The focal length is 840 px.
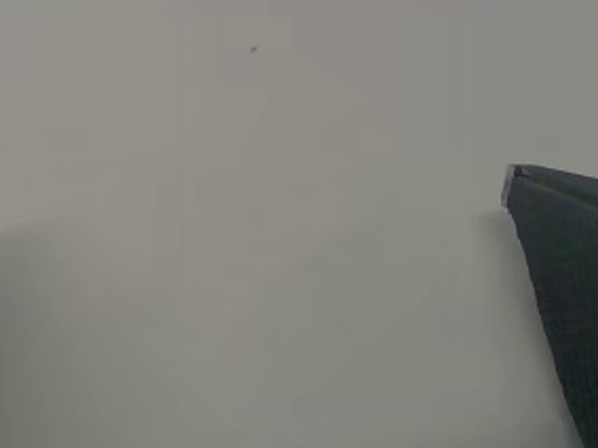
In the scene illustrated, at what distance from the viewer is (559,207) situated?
0.094 meters

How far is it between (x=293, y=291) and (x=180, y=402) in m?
0.021

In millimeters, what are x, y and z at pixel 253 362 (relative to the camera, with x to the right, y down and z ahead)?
(-6, 17, 104)

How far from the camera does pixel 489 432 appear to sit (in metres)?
0.100

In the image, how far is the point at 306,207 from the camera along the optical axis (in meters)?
0.119

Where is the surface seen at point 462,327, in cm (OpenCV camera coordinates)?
(1.9, 1.2, 10.8)

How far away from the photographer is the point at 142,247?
113 mm

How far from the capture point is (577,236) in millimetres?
91

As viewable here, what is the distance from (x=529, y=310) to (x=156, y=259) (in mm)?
47

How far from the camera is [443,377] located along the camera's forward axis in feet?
0.340

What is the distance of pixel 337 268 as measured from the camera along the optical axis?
113mm

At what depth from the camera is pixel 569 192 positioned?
0.093 m

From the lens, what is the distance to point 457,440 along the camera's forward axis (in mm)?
99

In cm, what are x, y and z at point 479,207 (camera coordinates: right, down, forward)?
(2.4, -0.3, 12.0)
